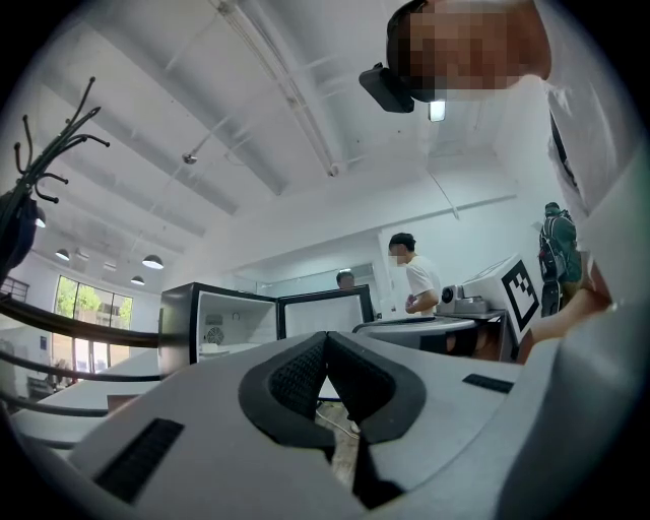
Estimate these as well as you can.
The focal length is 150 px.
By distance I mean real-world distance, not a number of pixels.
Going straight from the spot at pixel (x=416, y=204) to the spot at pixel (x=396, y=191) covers 440 millimeters.
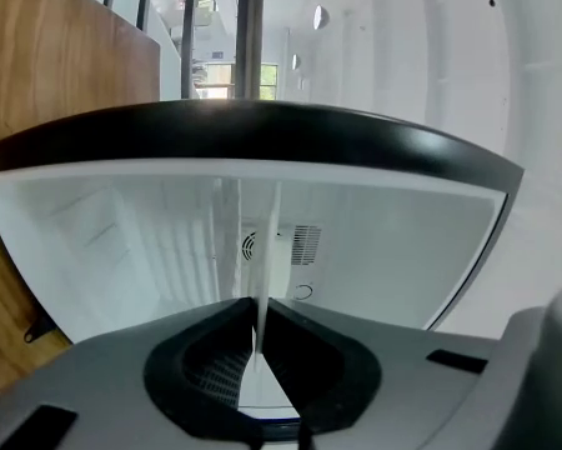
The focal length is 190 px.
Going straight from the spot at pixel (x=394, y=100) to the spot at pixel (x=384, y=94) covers 353 millimeters.
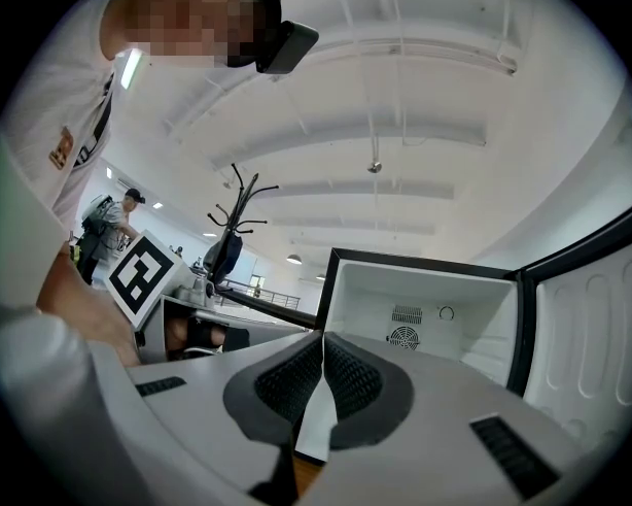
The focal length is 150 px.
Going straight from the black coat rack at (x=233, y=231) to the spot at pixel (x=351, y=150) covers 2942 millimeters.
